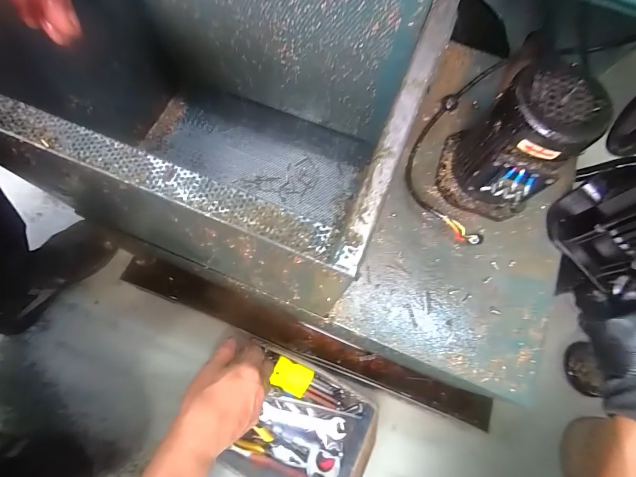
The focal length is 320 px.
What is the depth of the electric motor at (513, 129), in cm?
38.3
